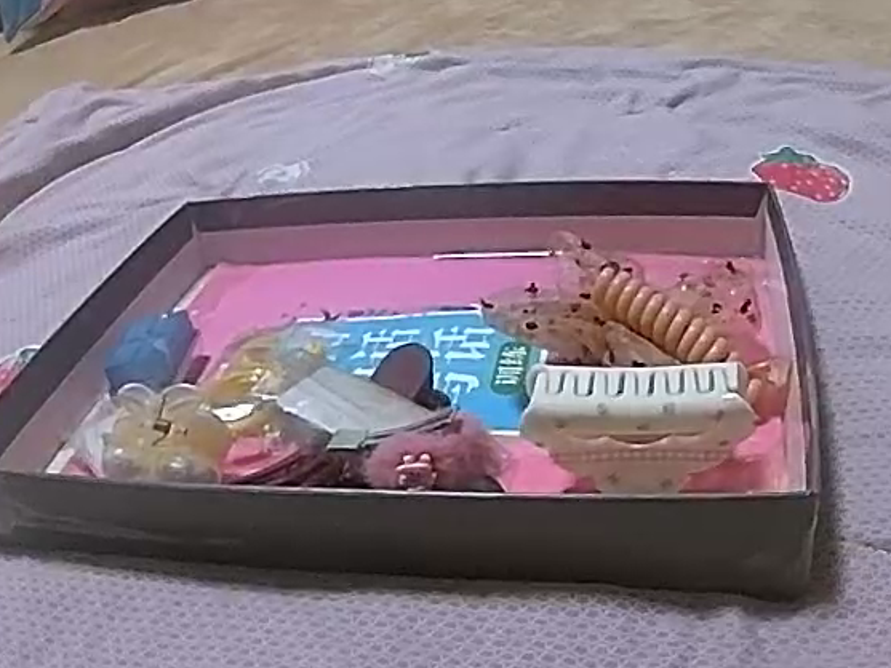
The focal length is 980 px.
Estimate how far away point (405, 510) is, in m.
0.290
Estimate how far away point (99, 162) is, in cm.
66.4
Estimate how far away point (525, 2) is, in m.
0.933
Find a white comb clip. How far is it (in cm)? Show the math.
Location: (624, 427)
Endpoints: (522, 429), (754, 425)
Apparent span = √((754 - 522)² + (429 - 425)²) = 232 px
Real span ≈ 7.5 cm
Distance from the camera = focal length × real span / apparent span = 980 × 7.5 / 232 = 31.7 cm
